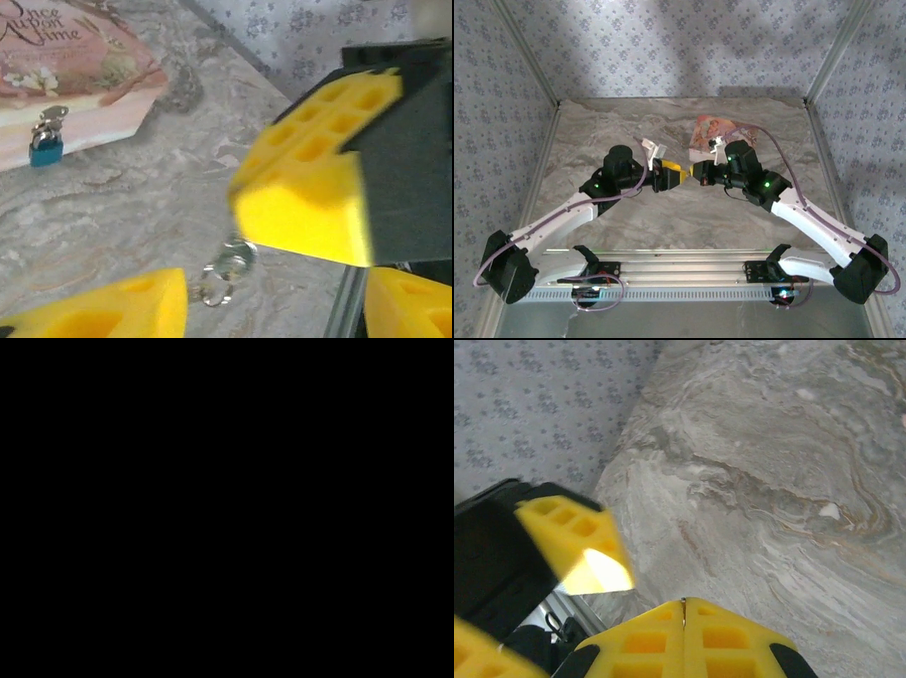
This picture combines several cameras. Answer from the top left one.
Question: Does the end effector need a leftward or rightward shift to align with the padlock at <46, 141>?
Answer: left

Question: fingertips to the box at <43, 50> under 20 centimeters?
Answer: No.

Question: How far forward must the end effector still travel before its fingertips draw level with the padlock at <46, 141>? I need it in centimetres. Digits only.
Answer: 22.0

